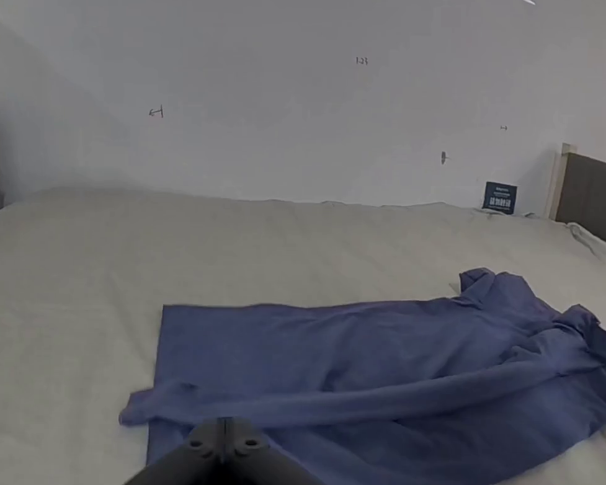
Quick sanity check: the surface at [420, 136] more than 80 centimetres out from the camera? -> Yep.
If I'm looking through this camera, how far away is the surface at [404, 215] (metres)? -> The estimated depth of the surface at [404, 215] from the camera is 1.015 metres.
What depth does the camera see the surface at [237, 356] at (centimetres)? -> Measured from the camera, the surface at [237, 356] is 34.9 centimetres away.
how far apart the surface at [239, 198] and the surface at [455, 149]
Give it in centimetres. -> The surface at [239, 198] and the surface at [455, 149] are 79.6 centimetres apart.
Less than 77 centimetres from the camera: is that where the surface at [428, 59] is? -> Nope.
